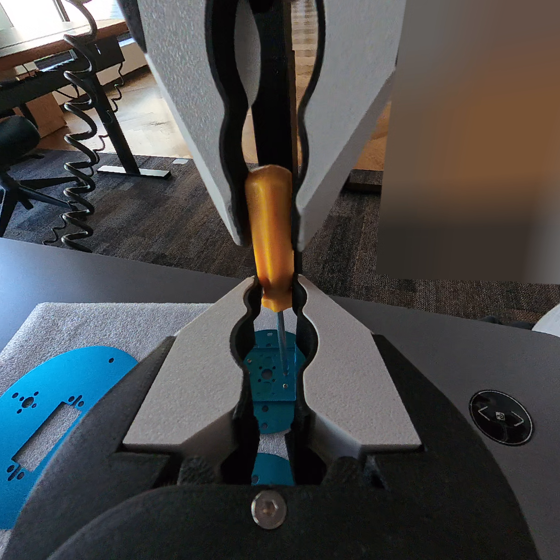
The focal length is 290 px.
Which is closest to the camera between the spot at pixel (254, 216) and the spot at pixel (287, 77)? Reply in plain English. The spot at pixel (254, 216) sits closer.
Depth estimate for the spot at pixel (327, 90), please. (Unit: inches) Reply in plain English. Maybe 3.2 in.
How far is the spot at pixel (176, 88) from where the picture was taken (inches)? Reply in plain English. Roughly 3.5 in.
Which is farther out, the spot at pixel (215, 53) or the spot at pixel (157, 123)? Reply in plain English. Farther: the spot at pixel (157, 123)
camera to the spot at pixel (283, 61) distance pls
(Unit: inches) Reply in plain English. It's about 19.5 in away.
